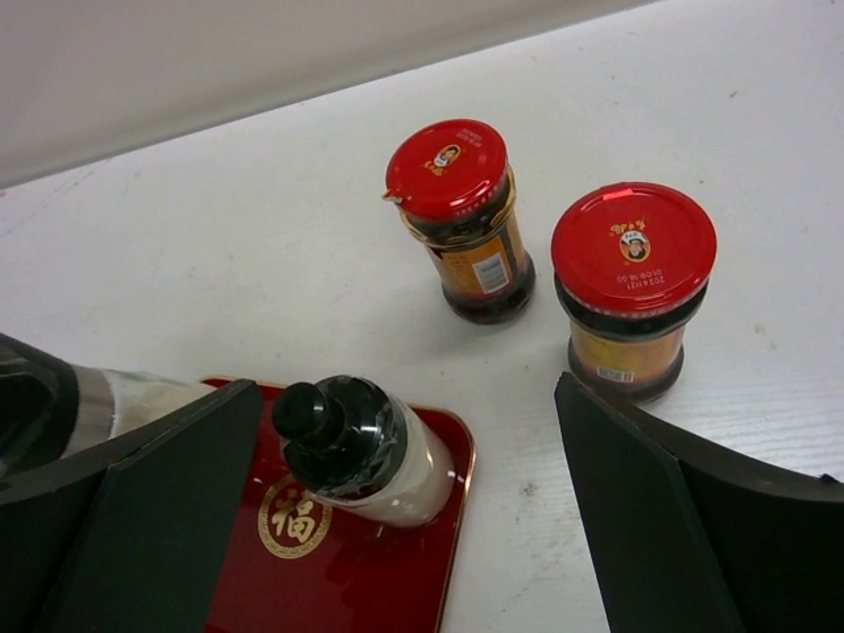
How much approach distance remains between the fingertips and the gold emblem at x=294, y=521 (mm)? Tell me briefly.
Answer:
Estimated 39mm.
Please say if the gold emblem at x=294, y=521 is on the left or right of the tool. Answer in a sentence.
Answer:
It's left for the gold emblem at x=294, y=521.
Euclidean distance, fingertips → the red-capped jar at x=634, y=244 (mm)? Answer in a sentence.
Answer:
The gap is 126mm.
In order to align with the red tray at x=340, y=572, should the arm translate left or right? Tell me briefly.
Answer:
The red tray? left.
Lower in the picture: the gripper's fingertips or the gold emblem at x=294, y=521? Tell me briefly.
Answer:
The gold emblem at x=294, y=521 is lower in the picture.
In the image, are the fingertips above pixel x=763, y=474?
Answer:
Yes.
